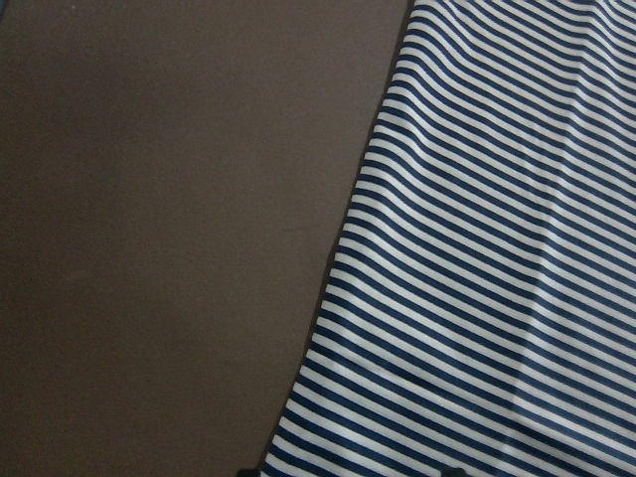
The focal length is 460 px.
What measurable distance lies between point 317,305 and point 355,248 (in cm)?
2.7

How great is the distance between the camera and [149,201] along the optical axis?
0.176 m

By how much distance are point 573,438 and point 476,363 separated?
0.162 feet

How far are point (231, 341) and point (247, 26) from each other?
0.132 meters

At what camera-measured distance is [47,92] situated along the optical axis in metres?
0.178

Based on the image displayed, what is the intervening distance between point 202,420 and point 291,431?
32 millimetres

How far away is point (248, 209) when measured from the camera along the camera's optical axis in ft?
0.597

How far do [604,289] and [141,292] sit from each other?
19.2 centimetres

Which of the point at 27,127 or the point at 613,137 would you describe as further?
the point at 613,137

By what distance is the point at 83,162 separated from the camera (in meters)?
0.175

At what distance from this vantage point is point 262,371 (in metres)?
0.171

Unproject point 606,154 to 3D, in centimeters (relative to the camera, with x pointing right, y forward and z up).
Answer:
(13.4, 21.4, 4.0)

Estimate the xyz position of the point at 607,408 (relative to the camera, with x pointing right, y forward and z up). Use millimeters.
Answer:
(119, 189, -69)

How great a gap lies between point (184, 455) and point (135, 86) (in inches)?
5.54

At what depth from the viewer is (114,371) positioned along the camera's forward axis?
16.3cm

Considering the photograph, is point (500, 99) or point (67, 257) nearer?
point (67, 257)

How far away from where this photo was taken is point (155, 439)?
0.527 ft

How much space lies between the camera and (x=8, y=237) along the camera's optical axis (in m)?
0.166

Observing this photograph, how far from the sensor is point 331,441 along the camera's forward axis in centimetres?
16.8

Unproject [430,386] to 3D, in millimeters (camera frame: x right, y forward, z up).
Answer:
(44, 179, -56)
